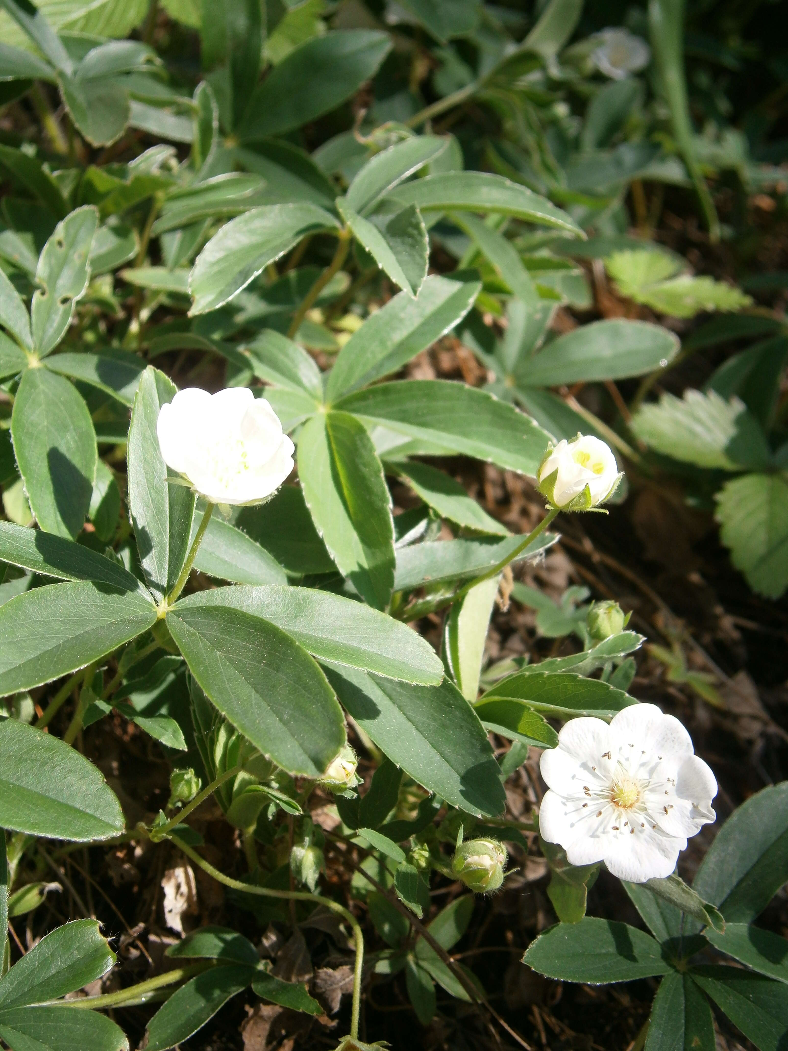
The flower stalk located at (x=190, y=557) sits 16.3cm from the camera.
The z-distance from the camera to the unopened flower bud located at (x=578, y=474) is 17.0cm.
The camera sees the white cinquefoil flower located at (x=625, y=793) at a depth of 17.7cm.
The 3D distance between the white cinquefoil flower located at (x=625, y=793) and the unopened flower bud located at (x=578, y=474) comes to 4.7cm.
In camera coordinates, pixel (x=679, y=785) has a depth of 17.5cm.
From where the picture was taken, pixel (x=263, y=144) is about 23.9cm away.
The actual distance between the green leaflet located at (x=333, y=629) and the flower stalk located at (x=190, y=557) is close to 2.2cm.
